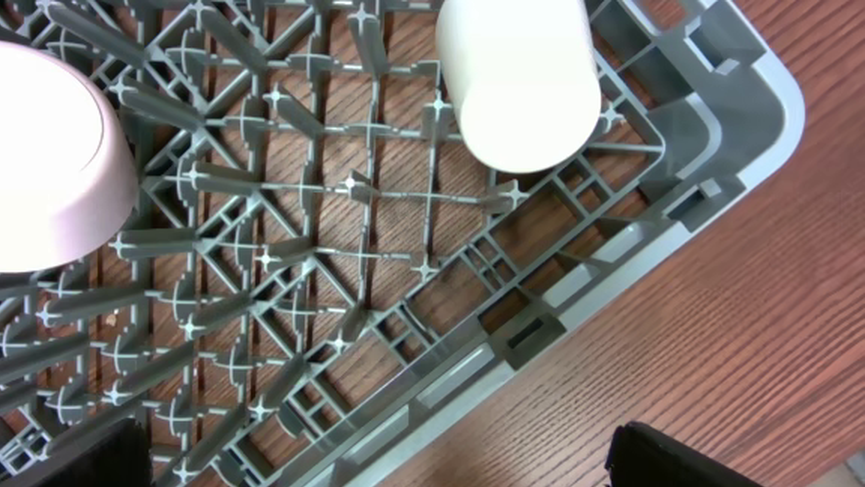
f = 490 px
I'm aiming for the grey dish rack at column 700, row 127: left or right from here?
Right.
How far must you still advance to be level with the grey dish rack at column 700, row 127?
0.181 meters.
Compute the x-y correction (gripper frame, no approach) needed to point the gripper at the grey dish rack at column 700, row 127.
0.161 meters right / 0.035 meters up.
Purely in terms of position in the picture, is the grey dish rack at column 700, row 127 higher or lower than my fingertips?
Higher.
